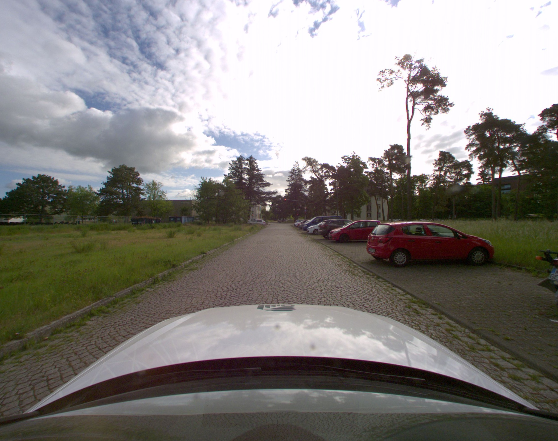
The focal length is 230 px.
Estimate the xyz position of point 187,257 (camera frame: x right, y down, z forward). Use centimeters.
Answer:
(-350, 140, 865)

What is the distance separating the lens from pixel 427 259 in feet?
25.2

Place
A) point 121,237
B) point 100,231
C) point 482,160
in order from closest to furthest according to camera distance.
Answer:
point 121,237
point 100,231
point 482,160

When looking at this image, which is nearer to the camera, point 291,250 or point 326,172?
point 291,250

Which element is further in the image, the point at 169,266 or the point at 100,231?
the point at 100,231

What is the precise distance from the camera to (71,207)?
235 feet

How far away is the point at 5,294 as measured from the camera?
3789mm

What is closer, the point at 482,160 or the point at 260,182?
the point at 482,160

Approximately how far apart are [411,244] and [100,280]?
8.85 metres

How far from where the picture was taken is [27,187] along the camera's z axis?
6817 centimetres

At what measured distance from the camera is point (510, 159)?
43671 mm

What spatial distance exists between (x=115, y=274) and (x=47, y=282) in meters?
1.22

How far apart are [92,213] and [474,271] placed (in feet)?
310

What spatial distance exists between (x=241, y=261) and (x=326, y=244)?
793cm

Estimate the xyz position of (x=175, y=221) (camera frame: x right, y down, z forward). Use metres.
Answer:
(-18.87, 0.14, 41.21)

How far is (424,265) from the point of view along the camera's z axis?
7.87 m

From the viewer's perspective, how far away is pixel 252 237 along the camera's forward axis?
20.9 meters

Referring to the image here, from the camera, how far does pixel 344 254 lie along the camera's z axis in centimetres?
1043

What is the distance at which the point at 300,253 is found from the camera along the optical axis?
10.5 metres

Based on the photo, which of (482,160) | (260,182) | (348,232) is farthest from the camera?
(260,182)

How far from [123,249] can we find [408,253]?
40.0ft

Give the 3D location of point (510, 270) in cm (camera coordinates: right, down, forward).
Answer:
(683, 147, 697)

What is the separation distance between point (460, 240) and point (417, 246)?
1.42m
